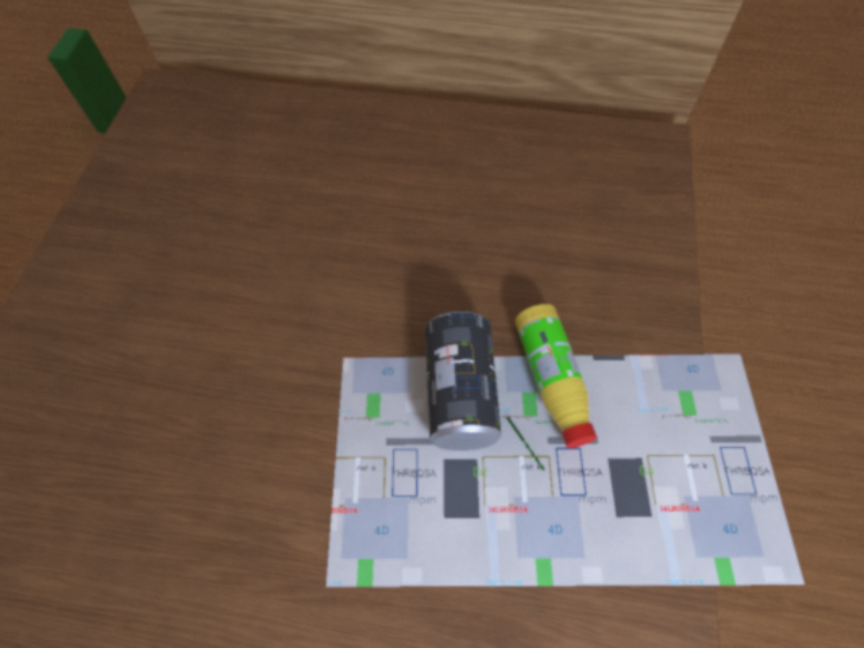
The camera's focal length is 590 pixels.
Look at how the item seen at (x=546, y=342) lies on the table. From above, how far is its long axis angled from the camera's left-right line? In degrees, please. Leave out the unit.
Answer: 77
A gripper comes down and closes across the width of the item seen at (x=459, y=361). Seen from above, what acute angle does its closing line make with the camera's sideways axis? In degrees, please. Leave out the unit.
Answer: 1
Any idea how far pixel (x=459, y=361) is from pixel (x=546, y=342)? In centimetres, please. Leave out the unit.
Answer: 9.4
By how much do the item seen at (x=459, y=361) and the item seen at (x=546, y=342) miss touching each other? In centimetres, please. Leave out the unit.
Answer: 3.0
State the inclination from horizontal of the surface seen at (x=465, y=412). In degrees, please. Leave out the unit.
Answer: 1
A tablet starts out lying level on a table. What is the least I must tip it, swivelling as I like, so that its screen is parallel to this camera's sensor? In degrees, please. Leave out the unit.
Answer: 28
